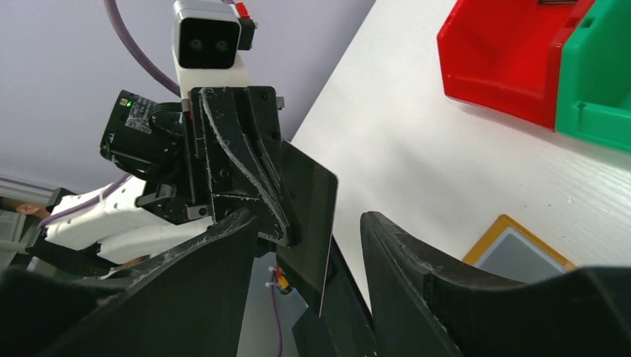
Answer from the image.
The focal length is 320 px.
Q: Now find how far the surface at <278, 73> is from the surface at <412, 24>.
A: 11.2 in
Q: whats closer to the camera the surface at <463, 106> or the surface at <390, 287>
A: the surface at <390, 287>
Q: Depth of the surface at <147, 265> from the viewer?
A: 3.1 in
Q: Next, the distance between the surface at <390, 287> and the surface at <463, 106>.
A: 12.1 in
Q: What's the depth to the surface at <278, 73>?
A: 25.6 in
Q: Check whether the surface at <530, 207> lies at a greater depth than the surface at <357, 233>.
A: nope
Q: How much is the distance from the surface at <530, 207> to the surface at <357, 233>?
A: 8.3 in
